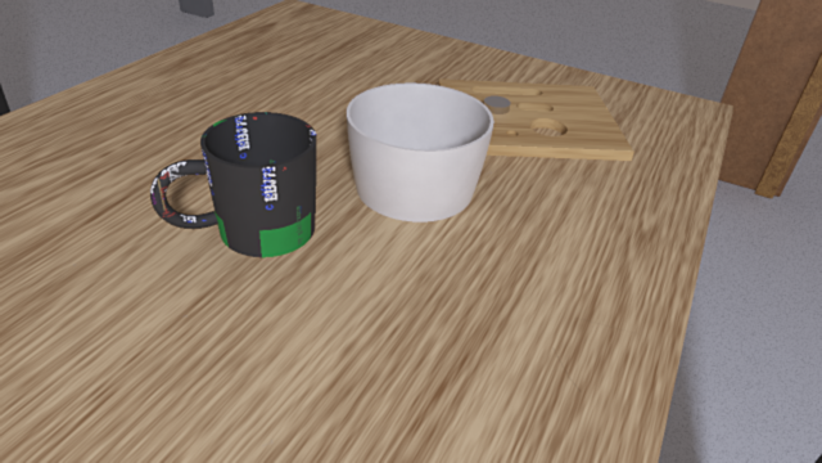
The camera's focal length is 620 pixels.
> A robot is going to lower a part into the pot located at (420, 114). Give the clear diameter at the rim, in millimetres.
108 mm.
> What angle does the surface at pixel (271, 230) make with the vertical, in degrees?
3 deg.
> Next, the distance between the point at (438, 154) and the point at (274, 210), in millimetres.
119 mm.
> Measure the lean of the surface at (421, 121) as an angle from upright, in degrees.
7 deg.
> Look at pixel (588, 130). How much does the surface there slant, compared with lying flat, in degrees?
0 deg.
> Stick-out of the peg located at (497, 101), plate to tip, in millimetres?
7 mm.
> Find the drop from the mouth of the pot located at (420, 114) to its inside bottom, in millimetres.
64 mm.
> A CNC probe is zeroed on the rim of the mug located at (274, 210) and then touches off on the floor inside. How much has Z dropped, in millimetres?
67 mm.
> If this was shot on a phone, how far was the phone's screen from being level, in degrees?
53 deg.
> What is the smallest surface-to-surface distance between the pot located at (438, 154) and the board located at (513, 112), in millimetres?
15 mm.
